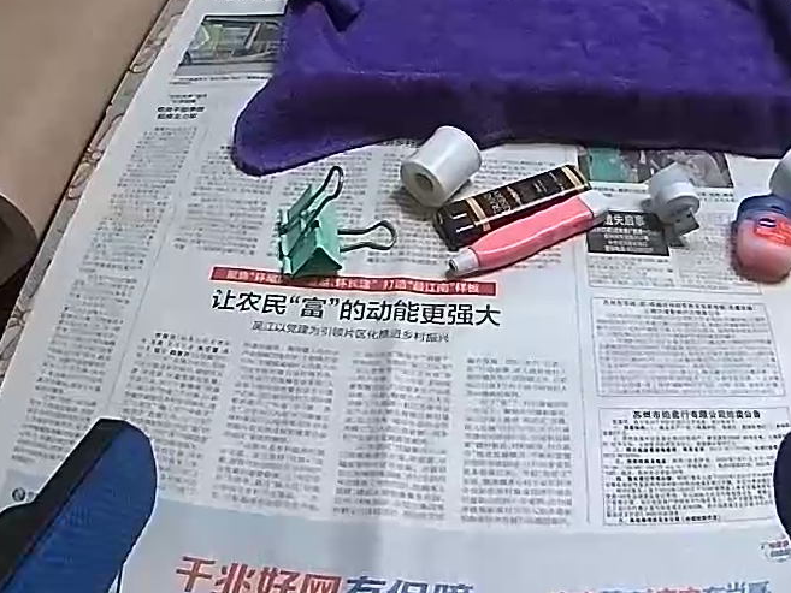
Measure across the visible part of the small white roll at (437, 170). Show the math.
Physical span ≈ 4.2 cm
Endpoints: (410, 196), (471, 139)
Span in pixels = sqrt((471 - 410)^2 + (196 - 139)^2) = 83 px
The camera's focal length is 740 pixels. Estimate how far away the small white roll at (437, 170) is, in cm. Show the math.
Distance = focal length * physical span / span in pixels = 740 * 4.2 / 83 = 37.4 cm
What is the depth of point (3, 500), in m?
0.254
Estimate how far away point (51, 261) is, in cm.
34.2
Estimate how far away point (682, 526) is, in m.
0.267
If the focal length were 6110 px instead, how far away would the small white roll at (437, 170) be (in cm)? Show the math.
Distance = focal length * physical span / span in pixels = 6110 * 4.2 / 83 = 309.2 cm
